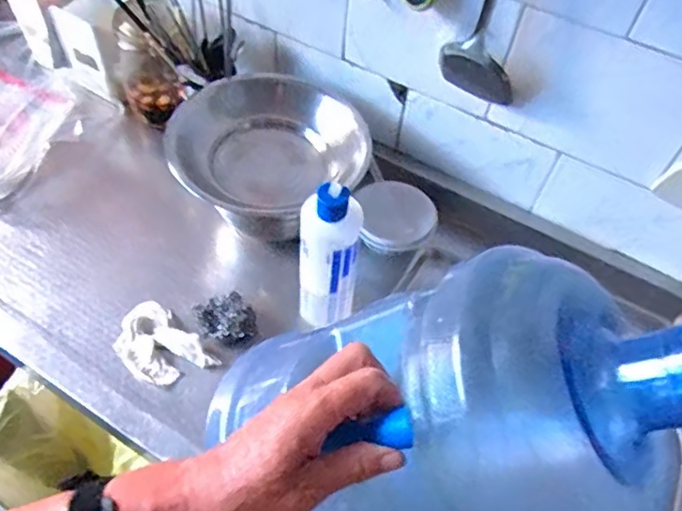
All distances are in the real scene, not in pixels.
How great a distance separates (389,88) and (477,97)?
0.366ft

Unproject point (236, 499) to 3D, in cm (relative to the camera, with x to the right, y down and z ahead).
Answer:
(-5.9, 13.7, 33.4)

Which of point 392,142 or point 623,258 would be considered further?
point 392,142

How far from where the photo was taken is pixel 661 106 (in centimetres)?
61.5

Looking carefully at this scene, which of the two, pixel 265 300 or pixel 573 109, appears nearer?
pixel 573 109

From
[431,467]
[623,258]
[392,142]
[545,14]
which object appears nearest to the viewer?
[431,467]

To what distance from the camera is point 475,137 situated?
29.64 inches

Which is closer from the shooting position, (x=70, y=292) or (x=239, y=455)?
(x=239, y=455)

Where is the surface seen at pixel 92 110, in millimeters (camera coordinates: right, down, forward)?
(-369, -216, 880)

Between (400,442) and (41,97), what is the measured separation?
0.744 metres

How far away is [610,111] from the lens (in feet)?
2.127

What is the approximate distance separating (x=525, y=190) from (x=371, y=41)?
26.6cm

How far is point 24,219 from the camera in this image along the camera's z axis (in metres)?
0.781

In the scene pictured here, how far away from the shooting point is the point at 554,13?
1.989 feet

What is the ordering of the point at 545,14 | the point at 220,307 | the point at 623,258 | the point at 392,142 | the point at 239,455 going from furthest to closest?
the point at 392,142
the point at 623,258
the point at 220,307
the point at 545,14
the point at 239,455

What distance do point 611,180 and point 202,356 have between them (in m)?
0.506

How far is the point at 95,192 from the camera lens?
32.39 inches

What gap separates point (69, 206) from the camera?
81.0 cm

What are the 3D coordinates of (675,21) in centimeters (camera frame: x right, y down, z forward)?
(29.7, -20.8, 55.5)

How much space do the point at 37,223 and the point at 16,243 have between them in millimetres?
38

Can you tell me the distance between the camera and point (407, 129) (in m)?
0.801

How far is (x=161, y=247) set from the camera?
0.733m

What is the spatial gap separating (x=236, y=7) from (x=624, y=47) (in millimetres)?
456
